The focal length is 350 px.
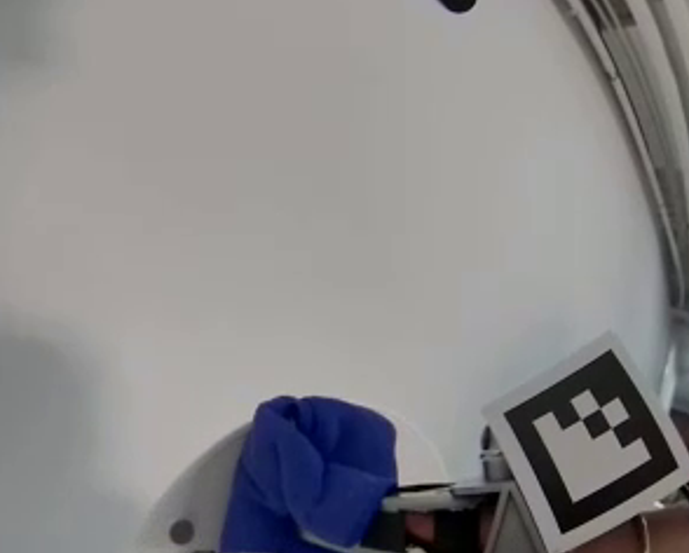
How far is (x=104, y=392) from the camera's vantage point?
0.377 meters

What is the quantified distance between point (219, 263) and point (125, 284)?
13.7 centimetres

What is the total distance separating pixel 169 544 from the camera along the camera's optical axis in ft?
0.482

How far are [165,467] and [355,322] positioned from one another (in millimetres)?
414

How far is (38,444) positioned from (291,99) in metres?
0.643

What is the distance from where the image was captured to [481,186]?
920 mm

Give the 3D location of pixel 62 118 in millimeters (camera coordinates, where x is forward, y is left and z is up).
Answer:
(352, 321, 225)

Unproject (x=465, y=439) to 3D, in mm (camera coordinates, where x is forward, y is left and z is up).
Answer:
(955, -357, -423)

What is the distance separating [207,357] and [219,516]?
332 millimetres

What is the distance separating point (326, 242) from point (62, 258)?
40.4 centimetres

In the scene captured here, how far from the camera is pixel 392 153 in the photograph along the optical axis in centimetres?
71.3

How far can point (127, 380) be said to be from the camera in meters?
0.400

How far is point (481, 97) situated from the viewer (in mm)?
937

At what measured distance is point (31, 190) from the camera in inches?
12.93

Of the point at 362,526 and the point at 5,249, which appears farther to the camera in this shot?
the point at 5,249

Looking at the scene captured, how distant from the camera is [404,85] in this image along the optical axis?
0.743 meters

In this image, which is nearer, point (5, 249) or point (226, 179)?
point (5, 249)

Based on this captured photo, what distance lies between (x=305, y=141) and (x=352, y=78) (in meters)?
0.175

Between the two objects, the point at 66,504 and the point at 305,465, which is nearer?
the point at 305,465

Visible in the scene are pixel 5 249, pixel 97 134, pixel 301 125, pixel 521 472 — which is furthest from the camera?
pixel 301 125

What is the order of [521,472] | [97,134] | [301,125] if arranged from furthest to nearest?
1. [301,125]
2. [97,134]
3. [521,472]

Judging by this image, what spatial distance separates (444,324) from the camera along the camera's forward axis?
2.742ft

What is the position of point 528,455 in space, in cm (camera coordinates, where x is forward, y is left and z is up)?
(13.4, -7.8, -6.5)
